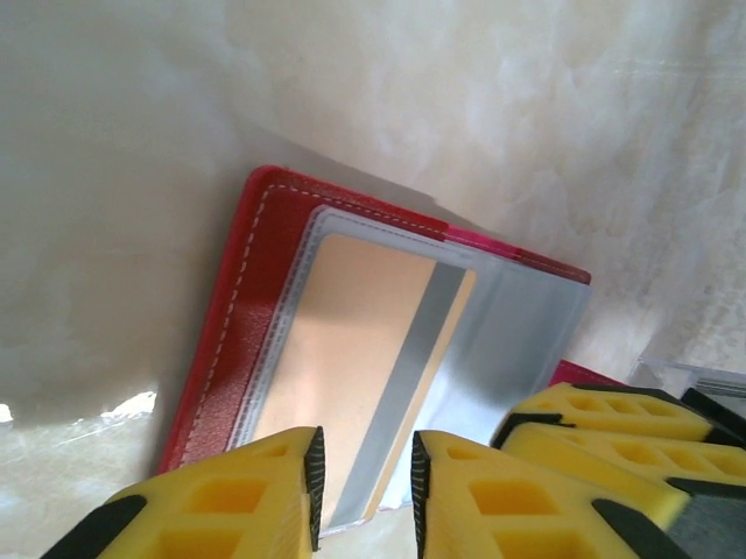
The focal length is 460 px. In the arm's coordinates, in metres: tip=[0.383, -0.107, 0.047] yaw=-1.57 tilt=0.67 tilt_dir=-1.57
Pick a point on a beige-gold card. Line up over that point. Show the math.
Beige-gold card: pixel (379, 308)
Going straight down, the gripper lands at: (304, 388)
Gap right in the picture ≈ 0.027 m
Gap up in the picture ≈ 0.011 m
Picture right, in the arm's axes = (cos(yaw), sin(yaw)) = (cos(-1.57), sin(-1.57)) = (0.001, -1.000)
Picture up, in the arm's axes = (-sin(yaw), cos(yaw)) = (1.000, 0.001)
Move = gap right × picture right + gap up × picture up = 0.027 × (0.001, -1.000) + 0.011 × (1.000, 0.001) = (0.011, -0.027) m
New position = tip + move = (0.383, -0.107) + (0.011, -0.027) = (0.394, -0.134) m
Distance to move = √(0.011² + (-0.027)²) = 0.029 m
Lined up to begin with (within 0.02 m)? 0.029 ≥ 0.02, so no
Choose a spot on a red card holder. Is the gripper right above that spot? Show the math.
Red card holder: pixel (278, 203)
Going straight down, the gripper lands at: (304, 388)
Gap right in the picture ≈ -0.003 m
Gap up in the picture ≈ 0.046 m
Picture right, in the arm's axes = (cos(yaw), sin(yaw)) = (cos(-1.57), sin(-1.57)) = (0.001, -1.000)
Picture up, in the arm's axes = (-sin(yaw), cos(yaw)) = (1.000, 0.001)
Move = gap right × picture right + gap up × picture up = -0.003 × (0.001, -1.000) + 0.046 × (1.000, 0.001) = (0.046, 0.003) m
New position = tip + move = (0.383, -0.107) + (0.046, 0.003) = (0.429, -0.104) m
Distance to move = √(0.046² + 0.003²) = 0.046 m
Lined up (within 0.02 m)? 0.046 ≥ 0.02, so no
